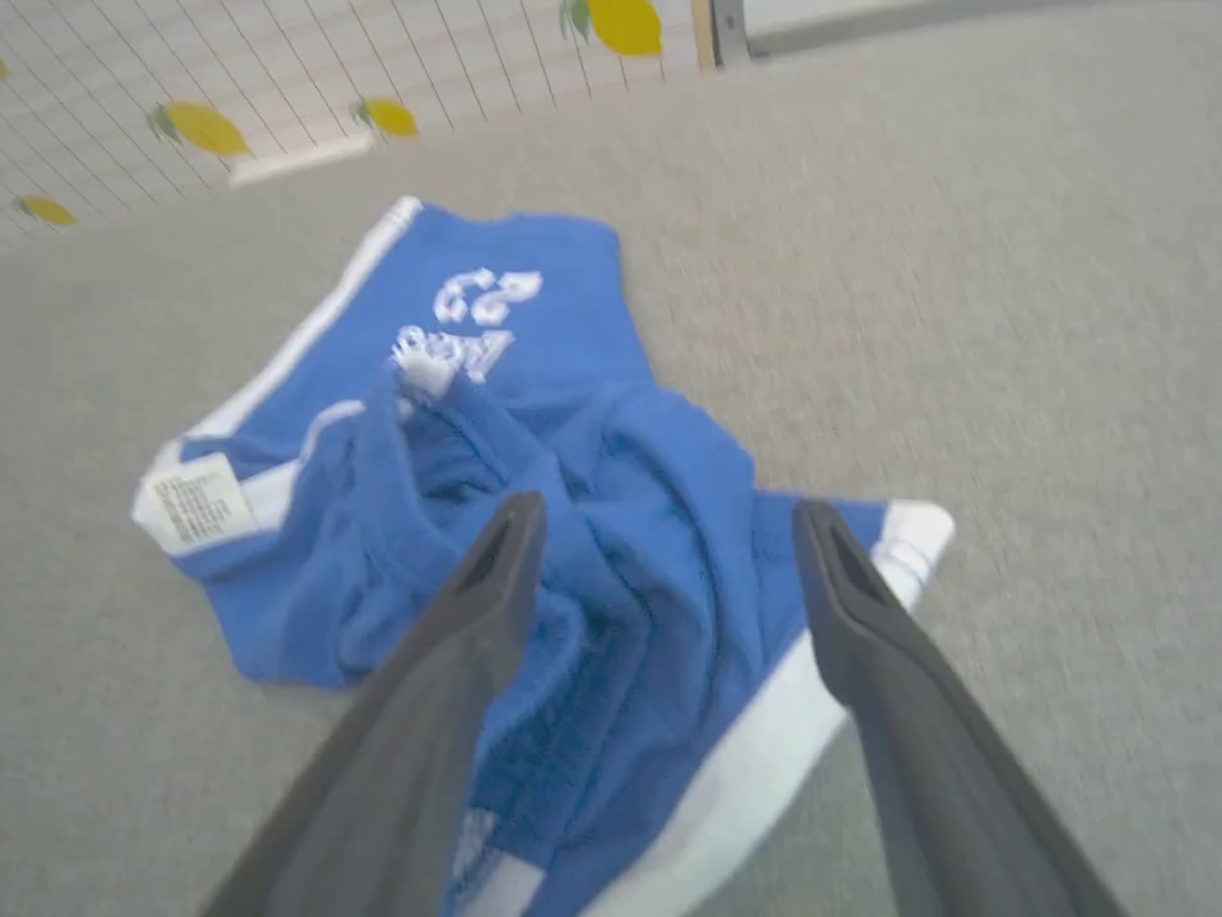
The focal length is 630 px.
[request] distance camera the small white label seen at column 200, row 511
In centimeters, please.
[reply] 20.1
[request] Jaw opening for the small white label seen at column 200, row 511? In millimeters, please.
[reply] 34
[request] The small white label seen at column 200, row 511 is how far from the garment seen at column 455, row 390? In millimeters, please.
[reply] 97
